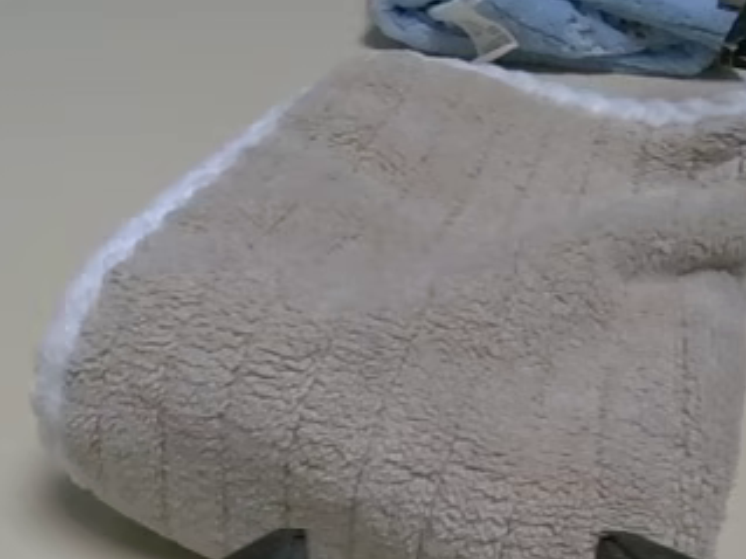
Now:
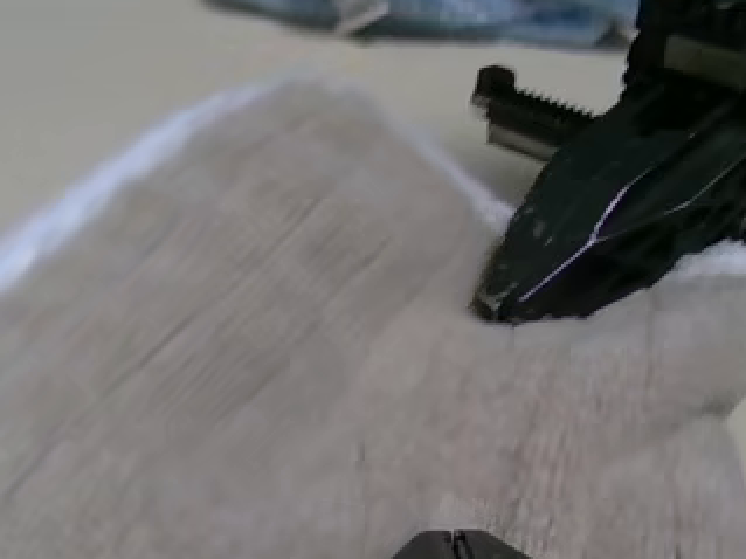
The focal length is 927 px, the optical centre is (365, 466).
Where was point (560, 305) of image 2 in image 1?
moved
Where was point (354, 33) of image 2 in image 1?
[489, 61]
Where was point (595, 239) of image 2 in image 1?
moved
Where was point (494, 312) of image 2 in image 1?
moved
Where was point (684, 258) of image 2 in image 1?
moved
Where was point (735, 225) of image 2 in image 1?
moved
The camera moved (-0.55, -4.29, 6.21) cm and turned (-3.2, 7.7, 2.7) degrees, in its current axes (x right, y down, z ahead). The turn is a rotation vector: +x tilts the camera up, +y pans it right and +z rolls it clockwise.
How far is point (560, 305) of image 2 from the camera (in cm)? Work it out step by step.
Same point in image 1: it moved, so can't triangulate
Depth ≈ 19.5 cm
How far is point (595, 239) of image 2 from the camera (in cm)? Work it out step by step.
Same point in image 1: it moved, so can't triangulate
Depth ≈ 19.2 cm
